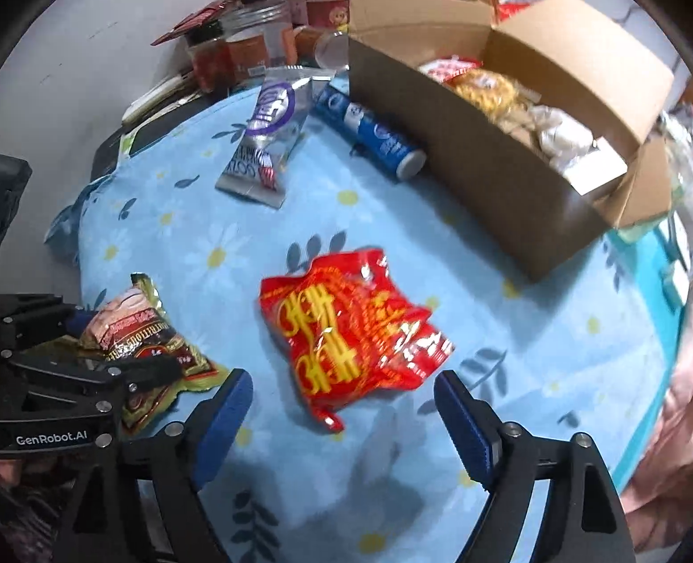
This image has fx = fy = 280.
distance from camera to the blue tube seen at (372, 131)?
about 191 mm
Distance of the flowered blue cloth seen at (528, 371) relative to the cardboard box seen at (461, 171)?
about 143 mm
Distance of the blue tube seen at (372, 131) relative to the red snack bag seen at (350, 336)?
about 159 mm
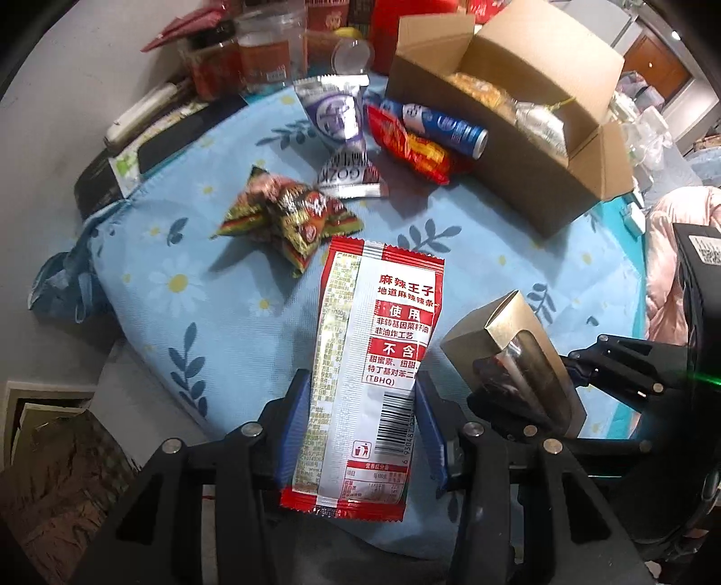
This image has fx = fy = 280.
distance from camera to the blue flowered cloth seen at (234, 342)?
about 176 mm
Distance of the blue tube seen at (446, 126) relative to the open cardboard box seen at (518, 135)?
about 63 mm
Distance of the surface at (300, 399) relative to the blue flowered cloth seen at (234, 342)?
about 102 mm
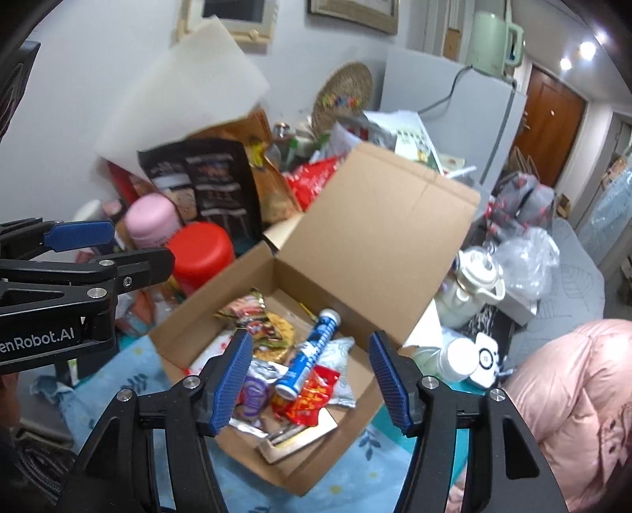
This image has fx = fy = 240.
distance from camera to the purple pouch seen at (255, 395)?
about 272 mm
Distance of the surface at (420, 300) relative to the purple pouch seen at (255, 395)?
about 244 mm
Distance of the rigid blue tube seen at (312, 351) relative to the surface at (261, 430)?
about 144 mm
